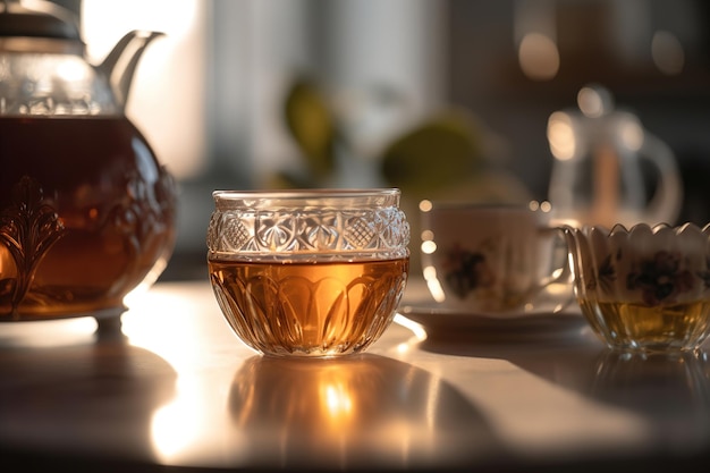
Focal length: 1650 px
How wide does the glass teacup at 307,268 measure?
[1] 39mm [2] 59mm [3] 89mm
[3]
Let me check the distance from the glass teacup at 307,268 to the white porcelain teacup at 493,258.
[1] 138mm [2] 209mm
[2]
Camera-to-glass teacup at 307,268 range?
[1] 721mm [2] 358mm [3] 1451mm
[1]
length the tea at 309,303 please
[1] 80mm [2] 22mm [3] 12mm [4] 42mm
[1]
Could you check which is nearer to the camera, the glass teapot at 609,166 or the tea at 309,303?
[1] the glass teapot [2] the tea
[2]
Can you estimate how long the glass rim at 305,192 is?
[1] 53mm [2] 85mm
[2]
